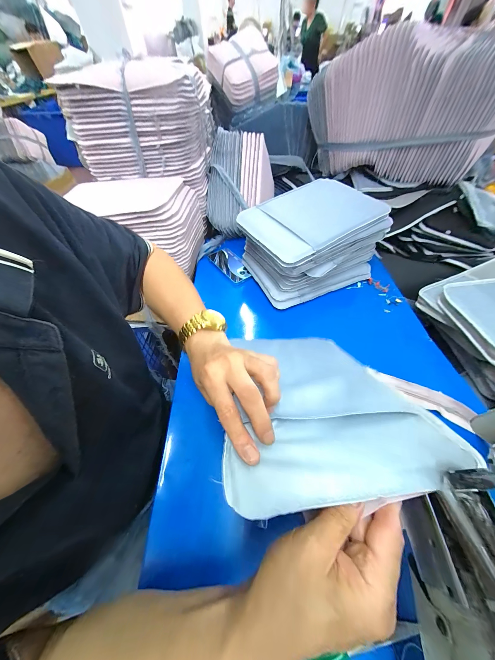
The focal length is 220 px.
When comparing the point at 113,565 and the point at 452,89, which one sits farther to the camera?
the point at 452,89

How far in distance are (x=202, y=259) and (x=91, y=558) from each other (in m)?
0.684

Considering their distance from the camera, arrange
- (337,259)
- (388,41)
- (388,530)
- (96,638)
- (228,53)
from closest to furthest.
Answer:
(388,530), (96,638), (337,259), (388,41), (228,53)

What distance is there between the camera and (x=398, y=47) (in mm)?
584

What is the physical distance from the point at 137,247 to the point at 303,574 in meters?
0.398

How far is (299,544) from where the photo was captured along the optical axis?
0.160 metres

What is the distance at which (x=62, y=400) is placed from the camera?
0.177 m

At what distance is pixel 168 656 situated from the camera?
15.4 cm

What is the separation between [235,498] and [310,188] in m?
0.704

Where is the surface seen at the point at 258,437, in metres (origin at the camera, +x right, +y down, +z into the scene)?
(0.010, 0.099, 0.199)

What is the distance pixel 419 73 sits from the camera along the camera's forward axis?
60.9cm

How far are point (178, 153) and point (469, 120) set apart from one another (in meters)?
0.836

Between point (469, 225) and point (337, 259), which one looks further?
point (469, 225)

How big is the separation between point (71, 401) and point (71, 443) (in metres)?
0.039

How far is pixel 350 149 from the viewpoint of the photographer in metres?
0.772

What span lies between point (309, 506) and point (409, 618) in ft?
0.757

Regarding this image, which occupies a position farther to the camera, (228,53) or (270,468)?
(228,53)

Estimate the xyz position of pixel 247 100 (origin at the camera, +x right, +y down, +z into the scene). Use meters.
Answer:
(-0.002, -1.049, 0.992)

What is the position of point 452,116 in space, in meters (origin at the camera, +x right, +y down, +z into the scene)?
(0.604, -0.629, 0.639)

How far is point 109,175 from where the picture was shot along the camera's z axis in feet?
2.066

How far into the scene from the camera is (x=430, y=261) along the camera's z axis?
2.261 feet

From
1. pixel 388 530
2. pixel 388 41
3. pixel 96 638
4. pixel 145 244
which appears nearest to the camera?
pixel 388 530

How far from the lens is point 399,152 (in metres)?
0.727
